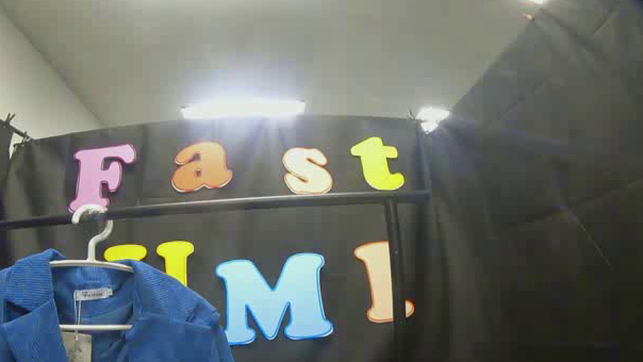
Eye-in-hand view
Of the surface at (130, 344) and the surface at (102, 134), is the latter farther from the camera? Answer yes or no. Yes.
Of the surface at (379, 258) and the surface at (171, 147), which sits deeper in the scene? The surface at (171, 147).
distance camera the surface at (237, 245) Approximately 107.2 cm.
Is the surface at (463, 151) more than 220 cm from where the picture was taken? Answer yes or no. No.
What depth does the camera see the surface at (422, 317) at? Approximately 101.2 cm.
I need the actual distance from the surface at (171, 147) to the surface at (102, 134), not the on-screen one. Approximately 34.4 cm.
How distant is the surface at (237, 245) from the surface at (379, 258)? Approximately 47.4 cm.
